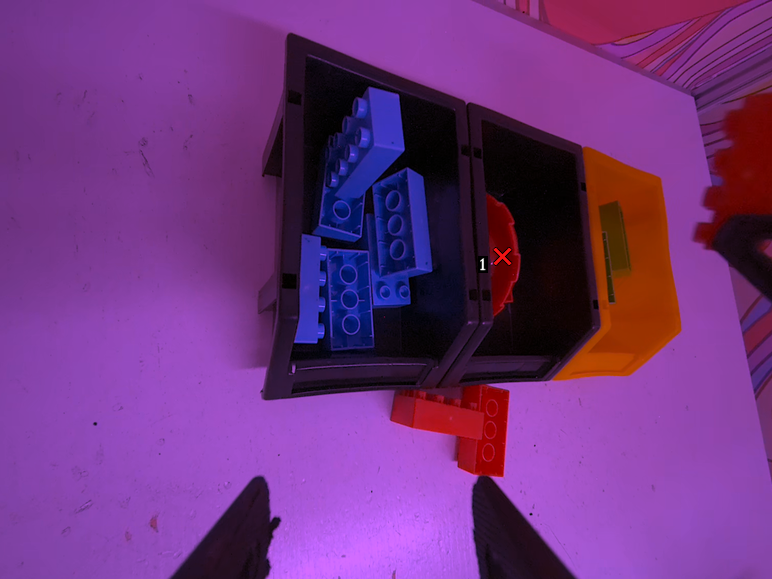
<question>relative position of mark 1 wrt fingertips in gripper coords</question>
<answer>99 millimeters to the right, 1 millimeter up, 181 millimeters forward.</answer>
